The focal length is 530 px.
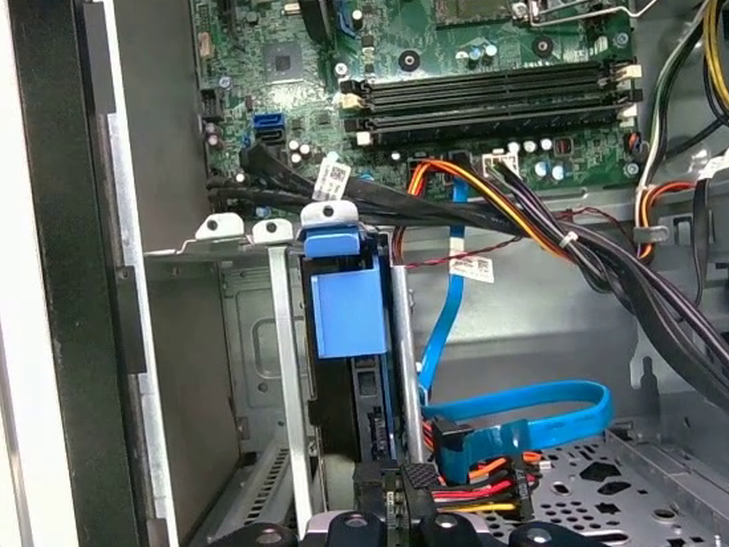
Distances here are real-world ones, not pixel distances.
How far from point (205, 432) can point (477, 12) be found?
26.8cm

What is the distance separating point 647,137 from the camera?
30.3cm

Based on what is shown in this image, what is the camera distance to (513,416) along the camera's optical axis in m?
0.319

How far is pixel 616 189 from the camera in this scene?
1.004ft

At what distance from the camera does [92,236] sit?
14.7 cm

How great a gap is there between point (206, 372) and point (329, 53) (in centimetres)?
18.9

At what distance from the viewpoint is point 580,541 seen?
0.101 metres

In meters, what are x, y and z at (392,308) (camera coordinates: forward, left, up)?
(0.176, -0.009, -0.012)

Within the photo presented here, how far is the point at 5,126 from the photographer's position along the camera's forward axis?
1.066 feet

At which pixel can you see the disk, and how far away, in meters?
(373, 418), 0.170 meters

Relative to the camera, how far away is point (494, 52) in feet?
0.982

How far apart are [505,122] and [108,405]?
236 millimetres

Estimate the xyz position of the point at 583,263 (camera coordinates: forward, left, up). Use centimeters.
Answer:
(24.2, -10.0, 0.5)

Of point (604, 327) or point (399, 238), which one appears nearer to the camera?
point (399, 238)

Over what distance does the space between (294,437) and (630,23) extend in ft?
0.959

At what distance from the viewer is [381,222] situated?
0.245 m

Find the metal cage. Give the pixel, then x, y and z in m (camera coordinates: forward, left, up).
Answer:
(235, 359), at (0.318, 0.078, -0.052)

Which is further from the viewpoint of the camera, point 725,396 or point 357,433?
point 725,396

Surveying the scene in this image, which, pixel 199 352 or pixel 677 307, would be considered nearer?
pixel 677 307
